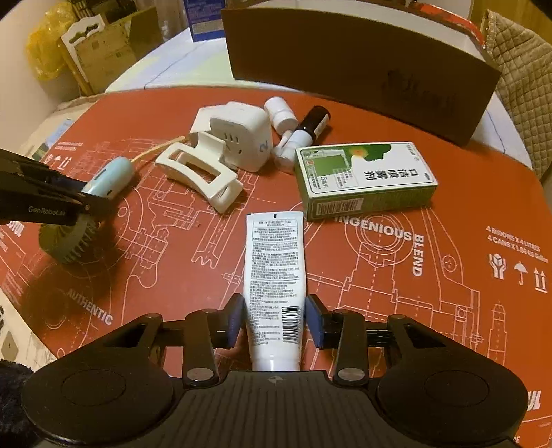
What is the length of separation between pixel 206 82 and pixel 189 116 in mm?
93

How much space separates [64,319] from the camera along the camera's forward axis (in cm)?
17.1

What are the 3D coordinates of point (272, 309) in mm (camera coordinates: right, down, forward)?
(-2, 39, 139)

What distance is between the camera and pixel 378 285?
0.579 ft

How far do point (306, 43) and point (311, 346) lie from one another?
0.307 m

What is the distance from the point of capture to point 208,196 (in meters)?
0.192

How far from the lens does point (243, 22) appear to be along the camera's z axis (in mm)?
238

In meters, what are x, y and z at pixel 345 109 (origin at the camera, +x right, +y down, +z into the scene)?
(0.087, -0.161, 0.284)

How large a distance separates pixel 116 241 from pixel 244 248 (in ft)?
0.410

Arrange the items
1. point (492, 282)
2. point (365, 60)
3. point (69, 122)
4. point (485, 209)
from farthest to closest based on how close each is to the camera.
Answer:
point (69, 122) > point (365, 60) > point (485, 209) > point (492, 282)

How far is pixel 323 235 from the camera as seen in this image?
199mm

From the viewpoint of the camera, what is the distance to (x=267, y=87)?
31.5 centimetres

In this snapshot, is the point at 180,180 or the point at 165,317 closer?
the point at 165,317

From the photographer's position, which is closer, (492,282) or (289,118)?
(492,282)

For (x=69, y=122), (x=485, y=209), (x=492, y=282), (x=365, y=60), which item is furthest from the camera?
(x=69, y=122)

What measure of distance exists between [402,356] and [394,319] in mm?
25

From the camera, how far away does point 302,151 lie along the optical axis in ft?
0.664

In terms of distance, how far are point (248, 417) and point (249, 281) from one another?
0.350ft

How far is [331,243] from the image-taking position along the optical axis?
19.6 centimetres

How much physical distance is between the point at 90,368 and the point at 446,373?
0.307ft

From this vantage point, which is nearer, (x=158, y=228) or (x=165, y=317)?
(x=165, y=317)

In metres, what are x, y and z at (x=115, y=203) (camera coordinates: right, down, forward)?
(-0.167, -0.037, 0.231)

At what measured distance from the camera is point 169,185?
0.776 feet
